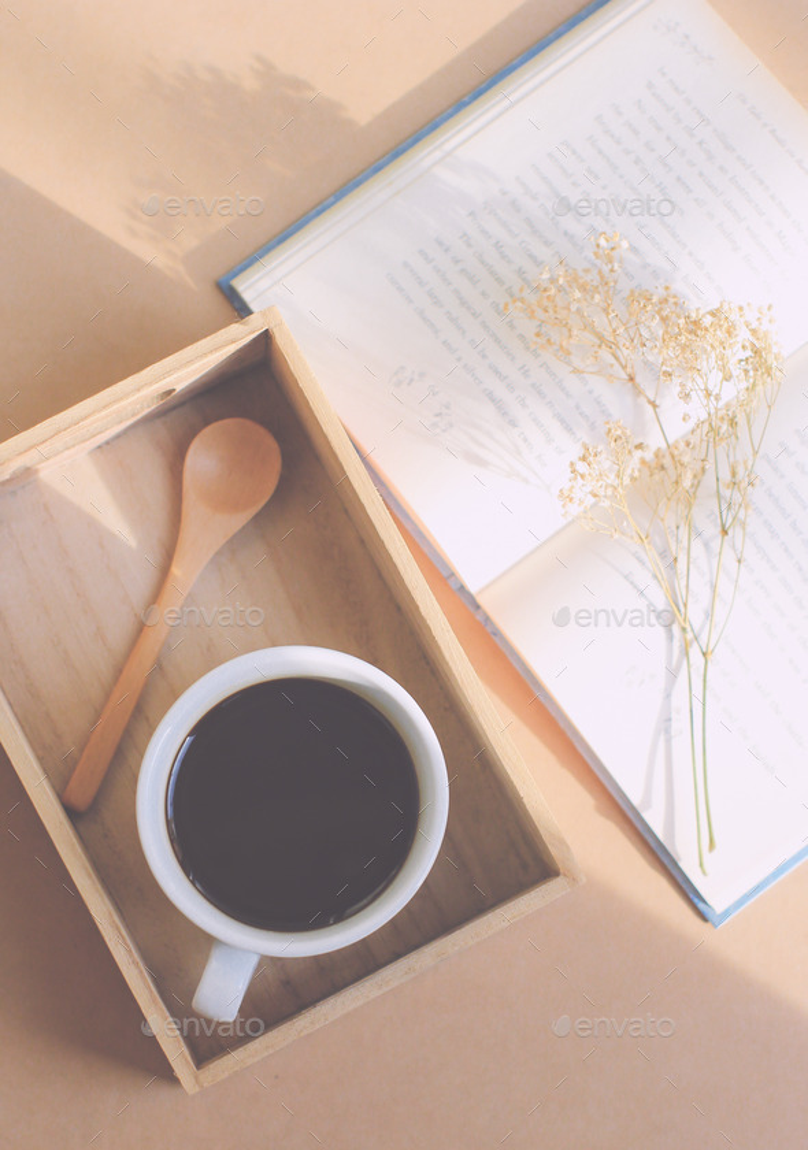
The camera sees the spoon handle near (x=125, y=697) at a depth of 35cm.
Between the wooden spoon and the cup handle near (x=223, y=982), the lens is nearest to the cup handle.
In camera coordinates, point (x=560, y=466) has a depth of 41cm.
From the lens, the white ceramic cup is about 30cm away.
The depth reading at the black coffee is 33cm.
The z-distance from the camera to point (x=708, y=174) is 41cm.
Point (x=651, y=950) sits 41cm from the camera.
